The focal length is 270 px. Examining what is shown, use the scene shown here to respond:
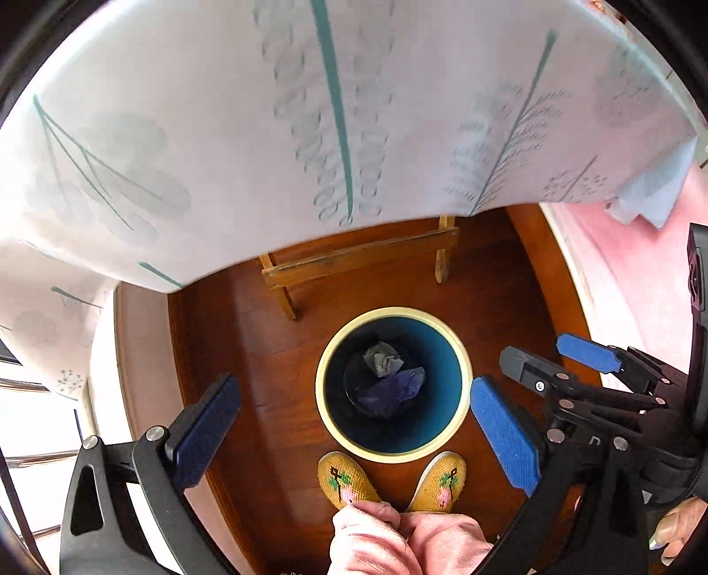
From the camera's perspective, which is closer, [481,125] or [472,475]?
[481,125]

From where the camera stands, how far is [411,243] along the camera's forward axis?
0.533 meters

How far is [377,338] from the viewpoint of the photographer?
1.810ft

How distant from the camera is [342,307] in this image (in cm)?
66.1

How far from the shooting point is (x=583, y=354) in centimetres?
13.8

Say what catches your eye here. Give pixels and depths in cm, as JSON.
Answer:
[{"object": "grey crumpled wad", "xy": [385, 357], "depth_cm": 57.9}, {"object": "crossbar", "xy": [363, 259], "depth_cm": 53.7}, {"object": "round bin", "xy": [456, 348], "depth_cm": 39.3}, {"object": "dark blue crumpled wad", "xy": [391, 391], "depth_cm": 55.8}]

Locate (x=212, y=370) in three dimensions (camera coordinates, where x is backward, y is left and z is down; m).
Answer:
(-0.624, 0.365, 0.186)

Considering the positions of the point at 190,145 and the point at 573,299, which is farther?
the point at 573,299

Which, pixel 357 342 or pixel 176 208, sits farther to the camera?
pixel 357 342

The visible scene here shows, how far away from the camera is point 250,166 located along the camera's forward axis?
9.5 cm

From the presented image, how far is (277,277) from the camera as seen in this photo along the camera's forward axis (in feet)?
1.709

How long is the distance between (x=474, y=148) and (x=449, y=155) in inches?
0.55

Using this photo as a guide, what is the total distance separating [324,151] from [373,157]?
0.023 metres

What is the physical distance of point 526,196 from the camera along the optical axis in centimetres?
16.2

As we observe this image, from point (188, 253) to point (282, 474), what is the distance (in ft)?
2.091

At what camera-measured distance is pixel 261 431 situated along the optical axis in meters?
0.591

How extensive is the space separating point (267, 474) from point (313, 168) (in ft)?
2.324

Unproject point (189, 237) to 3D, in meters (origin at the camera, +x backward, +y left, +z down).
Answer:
(-0.124, 0.087, -0.033)
